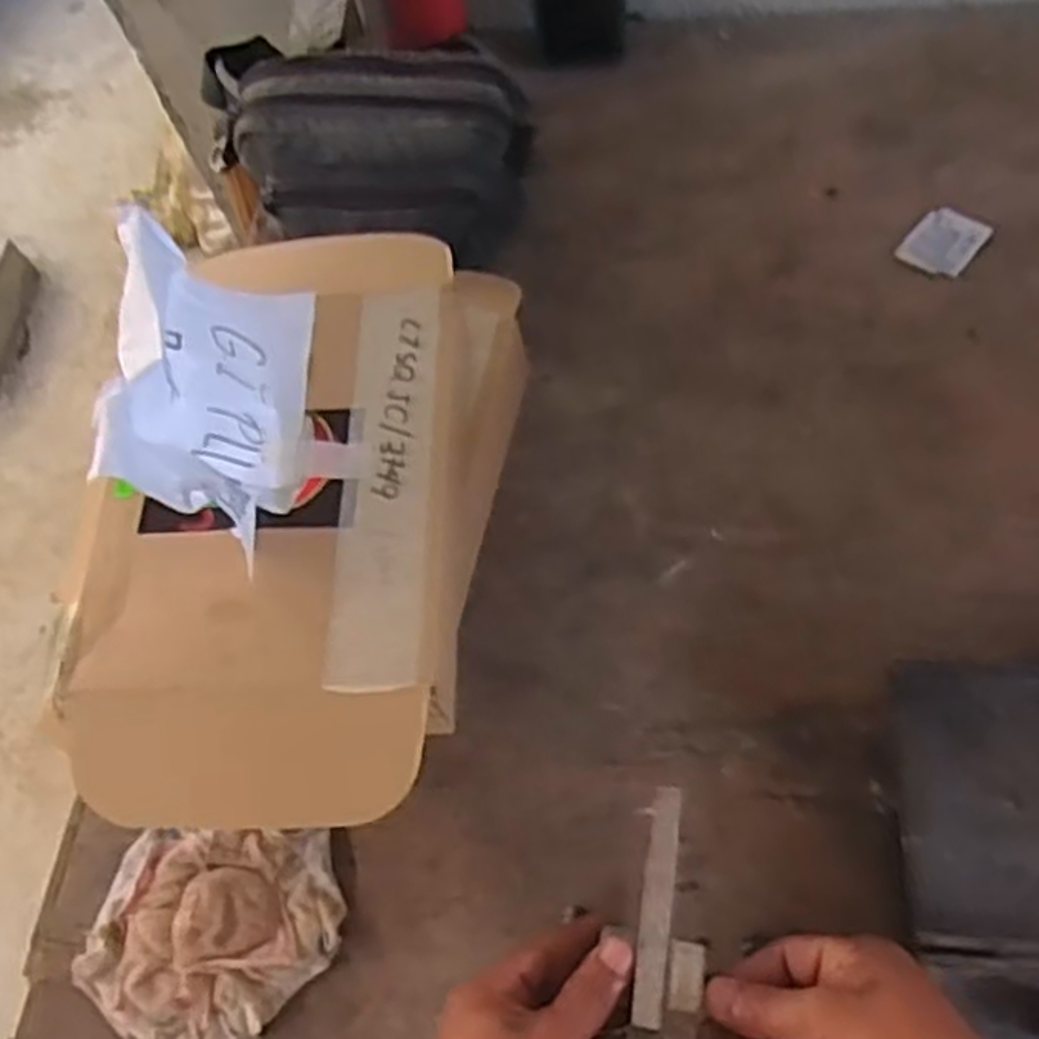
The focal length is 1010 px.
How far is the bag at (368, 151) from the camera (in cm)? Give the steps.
Edges: (213, 146), (532, 146)
Physical size ≈ 25.5 cm
Apparent size = 532 - 213 = 319 px
Distance = focal length * physical size / apparent size = 1010 * 25.5 / 319 = 80.7 cm
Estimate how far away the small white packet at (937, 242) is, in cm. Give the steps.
Edges: (894, 254), (993, 229)
Physical size ≈ 7.9 cm
Apparent size = sqrt((993 - 894)^2 + (254 - 229)^2) = 102 px
Distance = focal length * physical size / apparent size = 1010 * 7.9 / 102 = 78.2 cm
